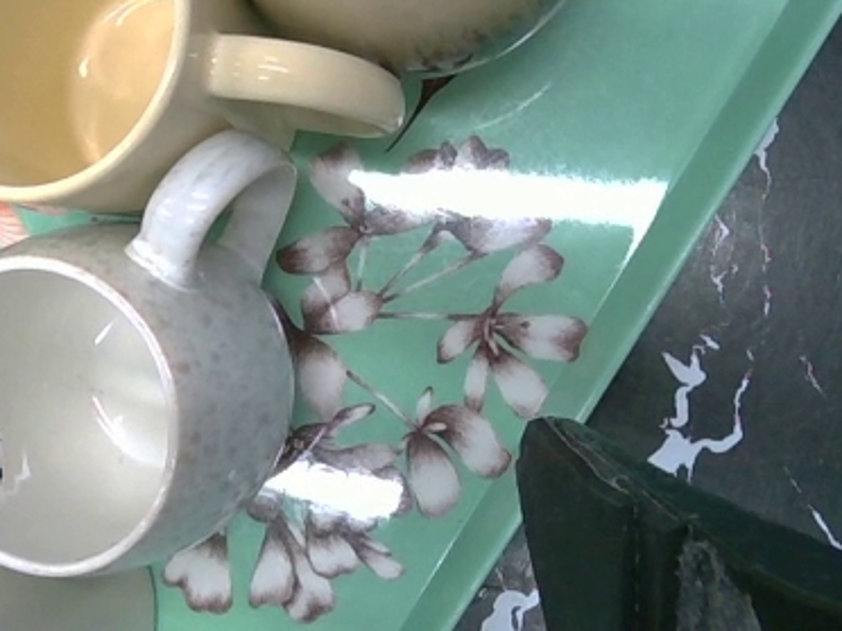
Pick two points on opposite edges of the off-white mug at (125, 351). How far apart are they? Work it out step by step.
Physical span: about 8.6 cm
Opposite edges: (61, 231), (219, 526)
Apparent span = sqrt((219 - 61)^2 + (526 - 231)^2) = 335 px
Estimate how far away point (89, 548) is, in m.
0.222
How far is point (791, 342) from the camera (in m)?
0.253
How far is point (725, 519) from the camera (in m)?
0.098
